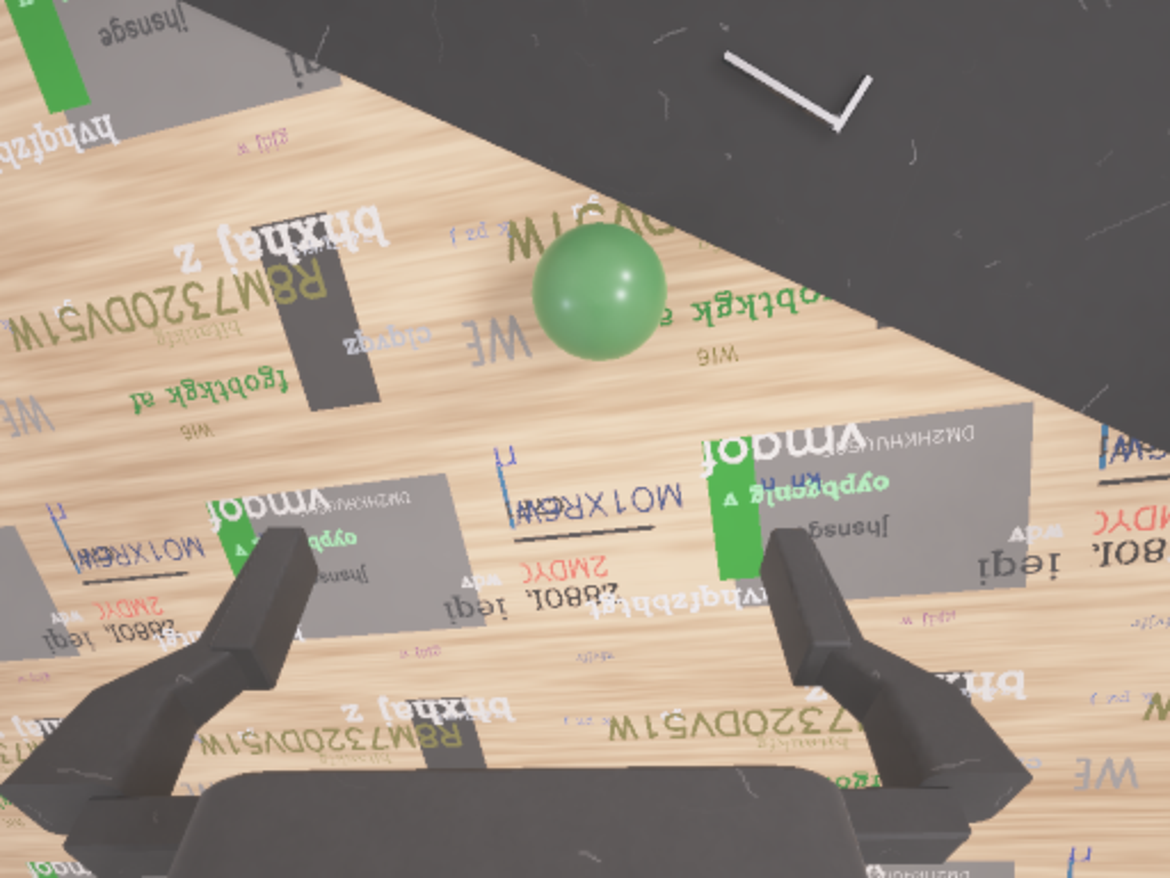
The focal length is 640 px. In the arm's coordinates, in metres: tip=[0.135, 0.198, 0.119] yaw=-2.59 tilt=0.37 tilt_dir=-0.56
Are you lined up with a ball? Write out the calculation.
Ball: pixel (599, 291)
Where the gripper would land: (610, 377)
Gap right in the image ≈ 0.000 m
Gap up in the image ≈ 0.036 m
Image right, in the arm's axes = (cos(yaw), sin(yaw)) = (cos(-2.59), sin(-2.59)) = (-0.852, -0.524)
Image up, in the arm's axes = (-sin(yaw), cos(yaw)) = (0.524, -0.852)
Move = gap right × image right + gap up × image up = 0.000 × (-0.852, -0.524) + 0.036 × (0.524, -0.852) = (0.019, -0.031) m
New position = tip + move = (0.135, 0.198) + (0.019, -0.031) = (0.154, 0.167) m
Length of the move = √(0.019² + (-0.031)²) = 0.036 m
Lined up (within 0.02 m)? 0.036 ≥ 0.02, so no
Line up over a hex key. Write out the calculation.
Hex key: pixel (798, 97)
Where the gripper would land: (610, 377)
Gap right in the image ≈ 0.053 m
Gap up in the image ≈ 0.090 m
Image right, in the arm's axes = (cos(yaw), sin(yaw)) = (cos(-2.59), sin(-2.59)) = (-0.852, -0.524)
Image up, in the arm's axes = (-sin(yaw), cos(yaw)) = (0.524, -0.852)
Move = gap right × image right + gap up × image up = 0.053 × (-0.852, -0.524) + 0.090 × (0.524, -0.852) = (0.002, -0.104) m
New position = tip + move = (0.135, 0.198) + (0.002, -0.104) = (0.137, 0.094) m
Length of the move = √(0.002² + (-0.104)²) = 0.104 m
Lined up before the move (within 0.02 m)? 0.104 ≥ 0.02, so no
